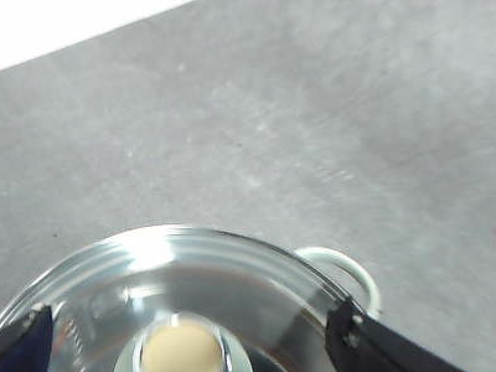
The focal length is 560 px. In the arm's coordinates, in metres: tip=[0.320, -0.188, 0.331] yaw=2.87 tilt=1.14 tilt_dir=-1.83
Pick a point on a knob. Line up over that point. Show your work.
Knob: at (182, 367)
Spot straight below the gripper: below the image
Error right in the image ≈ -0.008 m
Error up in the image ≈ 0.054 m
Image right, in the arm's axes = (cos(yaw), sin(yaw)) = (cos(2.87), sin(2.87)) = (-0.963, 0.268)
Image up, in the arm's axes = (-sin(yaw), cos(yaw)) = (-0.268, -0.963)
Move = error right * image right + error up * image up = -0.008 * (-0.963, 0.268) + 0.054 * (-0.268, -0.963) = (-0.007, -0.054) m
New position = tip + move = (0.320, -0.188) + (-0.007, -0.054) = (0.313, -0.242) m
Length of the move = sqrt((-0.007)^2 + (-0.054)^2) = 0.054 m
Lined up before the move (within 0.02 m)? 0.054 >= 0.02, so no
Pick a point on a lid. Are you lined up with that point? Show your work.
Lid: at (269, 306)
Spot straight below the gripper: below the image
Error right in the image ≈ 0.046 m
Error up in the image ≈ 0.143 m
Image right, in the arm's axes = (cos(yaw), sin(yaw)) = (cos(2.87), sin(2.87)) = (-0.963, 0.268)
Image up, in the arm's axes = (-sin(yaw), cos(yaw)) = (-0.268, -0.963)
Move = error right * image right + error up * image up = 0.046 * (-0.963, 0.268) + 0.143 * (-0.268, -0.963) = (-0.083, -0.125) m
New position = tip + move = (0.320, -0.188) + (-0.083, -0.125) = (0.237, -0.313) m
Length of the move = sqrt((-0.083)^2 + (-0.125)^2) = 0.150 m
Lined up (within 0.02 m)? 0.150 >= 0.02, so no
